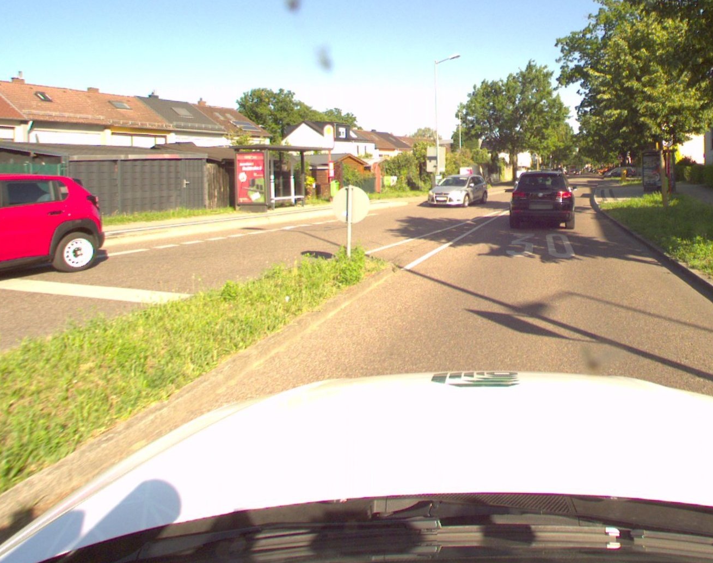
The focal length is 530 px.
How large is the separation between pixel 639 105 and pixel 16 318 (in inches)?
630

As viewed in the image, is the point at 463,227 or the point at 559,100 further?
the point at 559,100

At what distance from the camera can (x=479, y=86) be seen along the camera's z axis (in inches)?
2197

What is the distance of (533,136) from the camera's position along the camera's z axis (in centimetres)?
5482

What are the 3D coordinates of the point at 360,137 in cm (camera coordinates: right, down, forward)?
(68, -2054, 7620)

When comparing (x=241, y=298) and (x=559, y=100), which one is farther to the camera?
(x=559, y=100)

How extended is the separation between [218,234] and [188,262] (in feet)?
13.5

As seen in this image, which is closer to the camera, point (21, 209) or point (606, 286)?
point (606, 286)

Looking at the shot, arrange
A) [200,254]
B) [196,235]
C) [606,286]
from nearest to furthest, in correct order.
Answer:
1. [606,286]
2. [200,254]
3. [196,235]

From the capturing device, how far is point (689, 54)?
595cm

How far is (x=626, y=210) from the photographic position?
1566 cm

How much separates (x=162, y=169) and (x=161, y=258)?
8.96 meters

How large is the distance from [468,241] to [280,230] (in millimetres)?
5385

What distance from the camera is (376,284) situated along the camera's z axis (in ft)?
23.4

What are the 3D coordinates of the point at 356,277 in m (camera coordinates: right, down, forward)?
(0.05, -0.06, 7.11)

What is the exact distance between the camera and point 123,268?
9.53m

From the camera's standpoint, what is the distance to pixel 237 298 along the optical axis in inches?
243

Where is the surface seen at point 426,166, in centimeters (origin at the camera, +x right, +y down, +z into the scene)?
(544, -857, 3991)

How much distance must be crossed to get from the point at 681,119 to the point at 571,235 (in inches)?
247

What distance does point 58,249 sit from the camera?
9.16 m

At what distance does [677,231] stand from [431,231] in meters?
6.00

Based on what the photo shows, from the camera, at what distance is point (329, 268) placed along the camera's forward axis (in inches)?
276

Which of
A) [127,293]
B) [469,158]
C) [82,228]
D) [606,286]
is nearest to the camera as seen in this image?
[606,286]
